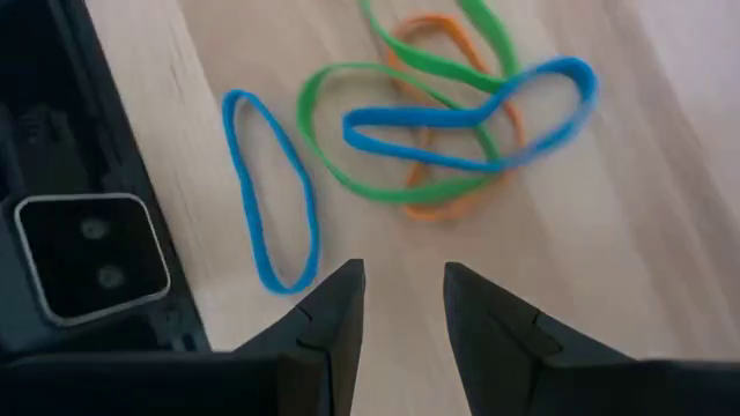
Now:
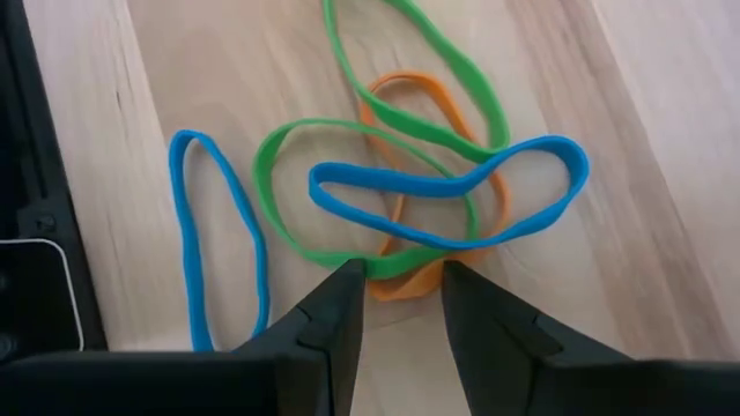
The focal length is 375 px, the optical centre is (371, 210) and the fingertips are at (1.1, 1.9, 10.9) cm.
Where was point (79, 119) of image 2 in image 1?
[141, 95]
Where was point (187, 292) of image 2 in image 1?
[250, 231]
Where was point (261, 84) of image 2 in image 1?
[297, 42]
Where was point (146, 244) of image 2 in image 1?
[210, 194]
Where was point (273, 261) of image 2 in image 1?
[320, 197]
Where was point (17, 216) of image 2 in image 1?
[102, 182]
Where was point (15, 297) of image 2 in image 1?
[117, 240]
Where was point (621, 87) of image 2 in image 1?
[628, 5]
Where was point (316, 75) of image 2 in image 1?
[344, 27]
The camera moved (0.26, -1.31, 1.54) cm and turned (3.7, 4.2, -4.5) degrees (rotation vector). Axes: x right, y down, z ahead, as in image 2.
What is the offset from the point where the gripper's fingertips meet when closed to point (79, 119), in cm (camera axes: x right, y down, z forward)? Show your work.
Same point in image 1: (141, 95)
Lens distortion: small
Without the rotation = (141, 95) rotated by (-3.7, -4.2, 4.5) degrees = (116, 97)
Disparity in x = 116 − 79 = 37 px
Pixels from centre = 116 − 371 = -255 px
Depth = (focal length × move right − pixels from centre × move ahead) ÷ disparity = (375 × 0.26 − (-255) × 1.54) ÷ 37 = (97.5 − (-392.7)) ÷ 37 = 490.2 ÷ 37 = 13.2 cm
Right of the camera ≈ -10.5 cm
Down from the camera ≈ -3.2 cm
Offset = (right, down, depth) − fingertips = (-10.5, -3.2, 13.2) − (1.1, 1.9, 10.9) = (-11.6, -5.1, 2.3) cm
Would closing now pinch that exact spot? no
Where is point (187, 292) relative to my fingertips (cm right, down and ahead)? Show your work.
Same point in image 1: (250, 231)
Lens distortion: small
Without the rotation = (250, 231) rotated by (-3.7, -4.2, 4.5) degrees = (216, 245)
Disparity in y = 245 − 292 = -47 px
Pixels from centre = 245 − 210 = 35 px
Depth = (focal length × move down − pixels from centre × move ahead) ÷ disparity = (375 × (-1.31) − 35 × 1.54) ÷ (-47) = (-491.25 − 53.9) ÷ (-47) = -545.15 ÷ (-47) = 11.6 cm
Right of the camera = (x − centre x) × depth ÷ focal length = (187 − 371) × 11.6 ÷ 375 = -5.7 cm
Down from the camera = (y − centre y) × depth ÷ focal length = (292 − 210) × 11.6 ÷ 375 = 2.5 cm
Offset = (right, down, depth) − fingertips = (-5.7, 2.5, 11.6) − (1.1, 1.9, 10.9) = (-6.8, 0.6, 0.7) cm
Would closing now pinch that exact spot? no
